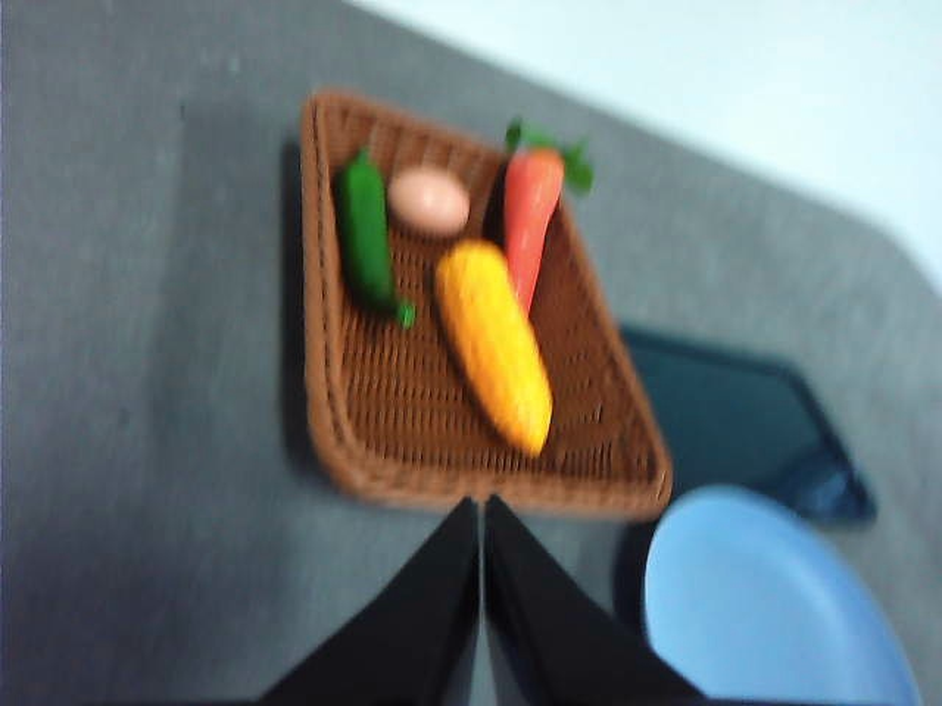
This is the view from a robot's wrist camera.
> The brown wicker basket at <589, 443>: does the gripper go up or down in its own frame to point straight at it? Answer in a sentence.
To aim directly at the brown wicker basket at <589, 443>, the end effector must shift, in its own frame, down.
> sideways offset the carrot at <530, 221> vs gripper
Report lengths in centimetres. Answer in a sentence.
I need to move sideways to line up with the carrot at <530, 221>, and the move is 3.2 centimeters to the right.
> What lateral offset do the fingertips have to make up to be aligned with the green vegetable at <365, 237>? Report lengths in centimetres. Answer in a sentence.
Taken left-right from the claw, the green vegetable at <365, 237> is located 7.1 centimeters to the left.
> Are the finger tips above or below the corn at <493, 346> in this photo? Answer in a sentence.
The finger tips appear below the corn at <493, 346> in the photo.
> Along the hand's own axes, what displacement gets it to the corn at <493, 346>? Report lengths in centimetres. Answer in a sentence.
Measured from the fingertips in the end effector's frame, the corn at <493, 346> lies 0.6 centimeters to the right, 5.8 centimeters down and 25.2 centimeters forward.
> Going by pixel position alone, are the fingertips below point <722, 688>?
No.
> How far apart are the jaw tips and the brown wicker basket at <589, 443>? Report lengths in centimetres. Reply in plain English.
Distance from the fingertips to the brown wicker basket at <589, 443>: 28.1 centimeters.
